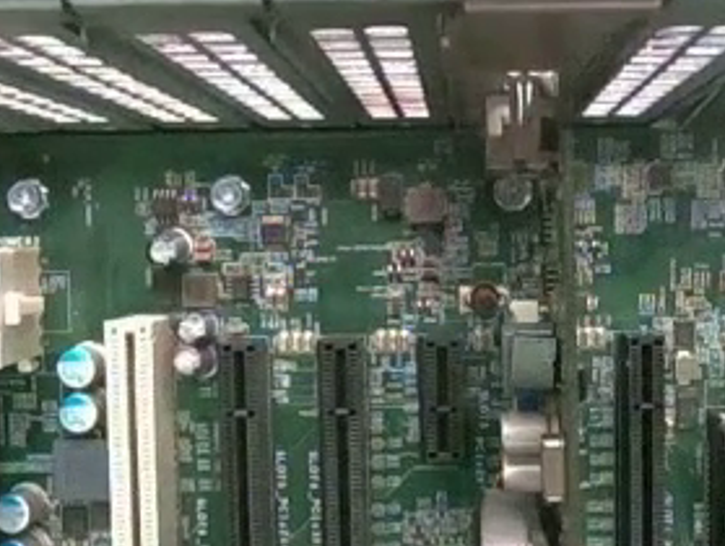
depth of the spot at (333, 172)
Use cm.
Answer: The camera is 21.5 centimeters from the spot at (333, 172).
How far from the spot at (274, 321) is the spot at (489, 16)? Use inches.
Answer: Just about 4.6 inches.
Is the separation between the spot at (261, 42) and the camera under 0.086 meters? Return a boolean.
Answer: false
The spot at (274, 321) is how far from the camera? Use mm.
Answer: It's roughly 216 millimeters from the lens.
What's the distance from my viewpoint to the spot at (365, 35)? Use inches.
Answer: Maybe 4.8 inches.
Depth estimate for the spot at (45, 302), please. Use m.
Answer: The spot at (45, 302) sits about 0.221 meters away.
